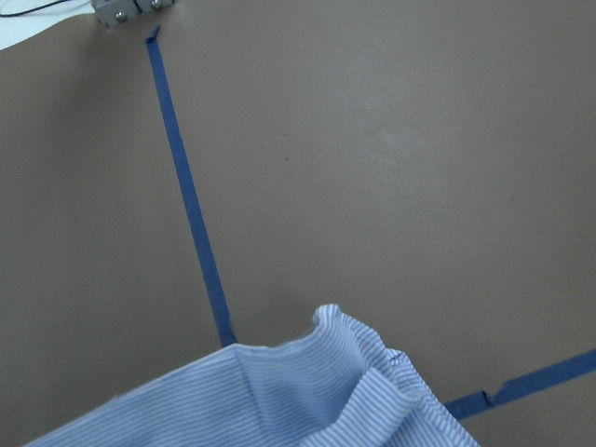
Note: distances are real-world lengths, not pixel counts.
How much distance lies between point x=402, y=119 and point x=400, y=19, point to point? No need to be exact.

0.10 metres

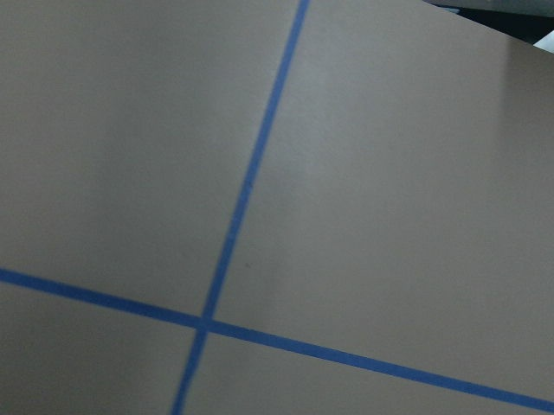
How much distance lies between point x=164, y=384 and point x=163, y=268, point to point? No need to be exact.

0.09 metres

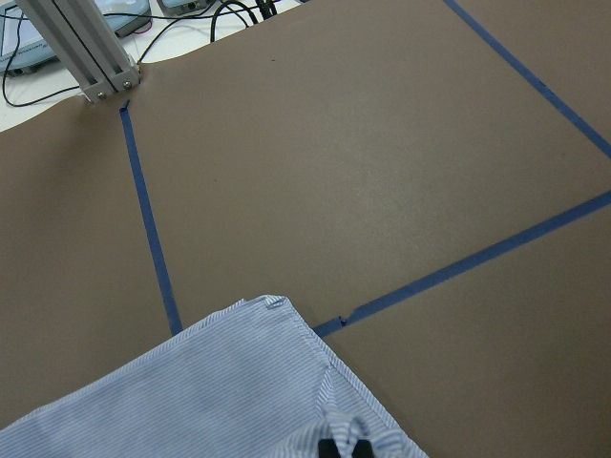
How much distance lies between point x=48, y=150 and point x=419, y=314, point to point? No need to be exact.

0.45 metres

